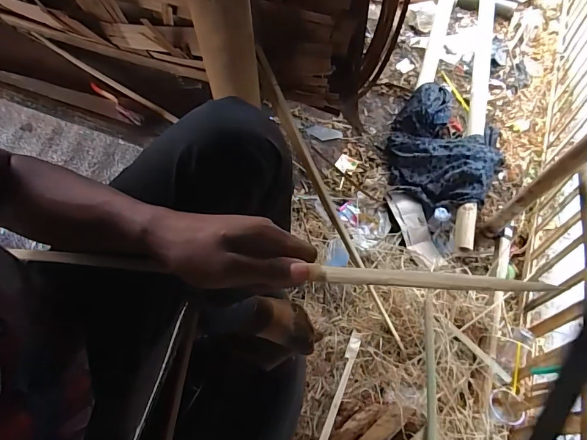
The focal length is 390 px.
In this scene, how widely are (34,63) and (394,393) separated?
3.909ft

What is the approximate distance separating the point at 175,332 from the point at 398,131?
1156 millimetres

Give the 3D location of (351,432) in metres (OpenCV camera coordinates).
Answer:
(0.127, 0.468, 0.863)

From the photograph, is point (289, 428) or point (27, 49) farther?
point (27, 49)

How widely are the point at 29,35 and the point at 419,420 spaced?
1.169 m

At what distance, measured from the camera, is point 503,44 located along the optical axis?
5.750ft

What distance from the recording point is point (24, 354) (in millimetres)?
339

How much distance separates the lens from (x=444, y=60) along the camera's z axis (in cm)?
169.3

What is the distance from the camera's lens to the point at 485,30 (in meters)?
1.765

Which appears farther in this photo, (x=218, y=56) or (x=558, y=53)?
(x=558, y=53)

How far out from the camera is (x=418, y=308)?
1.155m

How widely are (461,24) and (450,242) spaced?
1075 mm

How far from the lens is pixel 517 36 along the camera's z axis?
69.53 inches

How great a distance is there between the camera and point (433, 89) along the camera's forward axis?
1.411m

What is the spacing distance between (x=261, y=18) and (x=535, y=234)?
3.921ft

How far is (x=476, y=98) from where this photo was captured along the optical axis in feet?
5.254

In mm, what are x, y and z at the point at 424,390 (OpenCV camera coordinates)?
(352, 458, 1052)

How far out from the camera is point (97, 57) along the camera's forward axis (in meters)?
0.872

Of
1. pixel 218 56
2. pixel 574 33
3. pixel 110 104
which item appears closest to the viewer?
pixel 218 56

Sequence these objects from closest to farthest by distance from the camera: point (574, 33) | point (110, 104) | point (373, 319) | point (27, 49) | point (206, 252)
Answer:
1. point (206, 252)
2. point (110, 104)
3. point (27, 49)
4. point (373, 319)
5. point (574, 33)

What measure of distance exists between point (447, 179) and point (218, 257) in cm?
119.9

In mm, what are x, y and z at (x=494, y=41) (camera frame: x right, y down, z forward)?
(894, -794, 1741)

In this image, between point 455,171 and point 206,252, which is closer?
point 206,252
